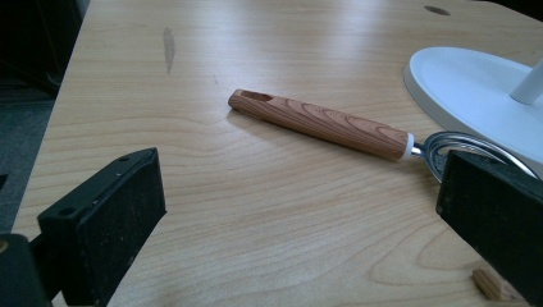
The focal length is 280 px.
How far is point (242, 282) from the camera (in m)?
0.115
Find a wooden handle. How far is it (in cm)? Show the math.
Location: (363, 134)
Edge pixels: (231, 97), (410, 148)
Size in the image = sqrt((410 - 231)**2 + (148 - 97)**2) = 186 px
Physical size ~ 11.9 cm
Depth = focal length * physical size / size in the image = 280 * 11.9 / 186 = 17.9 cm
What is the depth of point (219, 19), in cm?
30.9
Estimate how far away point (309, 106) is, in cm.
18.1
